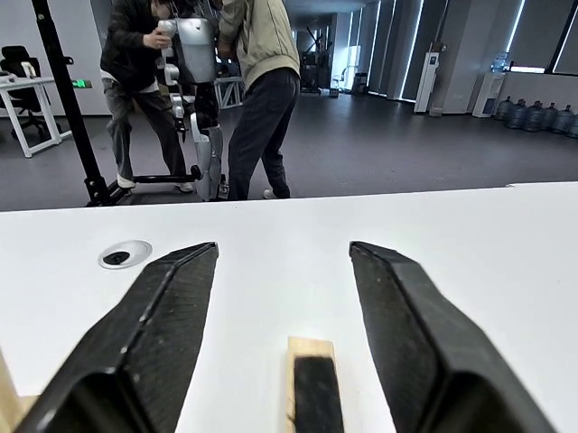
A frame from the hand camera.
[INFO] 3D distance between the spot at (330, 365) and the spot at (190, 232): 26.4cm.
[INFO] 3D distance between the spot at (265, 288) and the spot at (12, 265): 29.8cm.
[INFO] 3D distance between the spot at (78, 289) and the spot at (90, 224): 14.5cm.
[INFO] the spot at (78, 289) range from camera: 28.7cm.
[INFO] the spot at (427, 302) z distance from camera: 6.1cm.
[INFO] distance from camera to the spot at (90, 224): 39.5cm.
